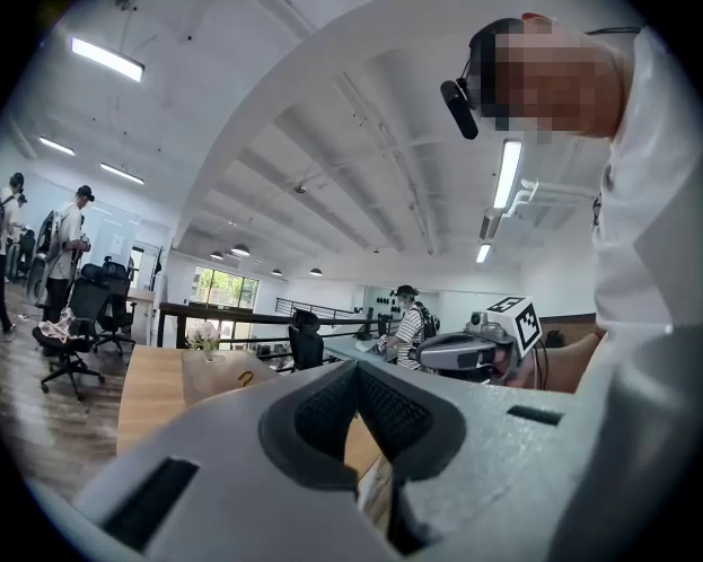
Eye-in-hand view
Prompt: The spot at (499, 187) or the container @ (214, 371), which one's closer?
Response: container @ (214, 371)

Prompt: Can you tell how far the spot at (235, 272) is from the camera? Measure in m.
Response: 5.91

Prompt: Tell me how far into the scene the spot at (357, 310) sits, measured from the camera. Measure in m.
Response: 6.02

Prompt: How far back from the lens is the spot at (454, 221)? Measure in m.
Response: 3.58

